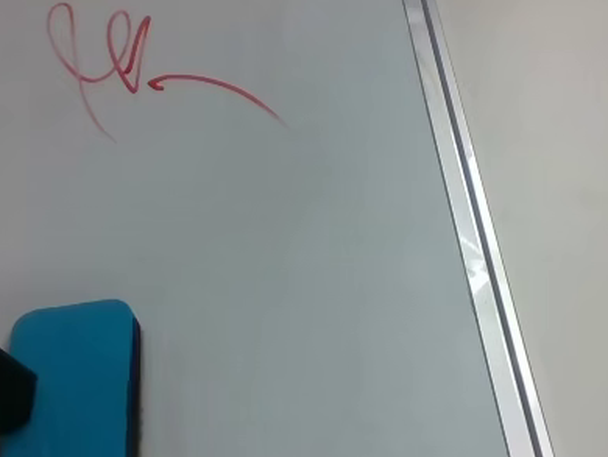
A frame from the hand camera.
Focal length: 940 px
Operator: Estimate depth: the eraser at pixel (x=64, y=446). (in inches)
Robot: Roughly 15 in.
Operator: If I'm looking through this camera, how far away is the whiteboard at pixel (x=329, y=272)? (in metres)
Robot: Estimated at 0.45 m.
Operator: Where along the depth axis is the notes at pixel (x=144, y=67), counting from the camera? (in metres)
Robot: That's 0.54 m.
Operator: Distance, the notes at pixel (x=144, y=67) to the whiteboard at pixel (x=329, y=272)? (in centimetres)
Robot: Straight line: 17 cm.
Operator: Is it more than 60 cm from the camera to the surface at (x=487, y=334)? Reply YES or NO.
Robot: NO
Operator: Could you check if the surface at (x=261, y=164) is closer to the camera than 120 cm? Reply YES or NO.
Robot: YES
